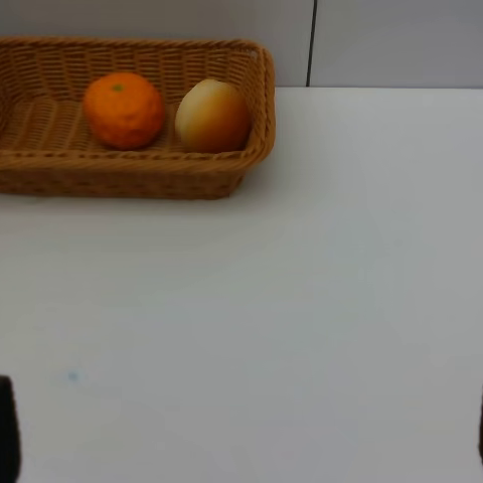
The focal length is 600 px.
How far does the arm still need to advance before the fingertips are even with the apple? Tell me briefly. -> About 16.9 in along the axis.
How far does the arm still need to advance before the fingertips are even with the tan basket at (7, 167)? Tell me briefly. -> Something like 15.1 in.
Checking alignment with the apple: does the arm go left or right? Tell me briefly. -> Easy: left.
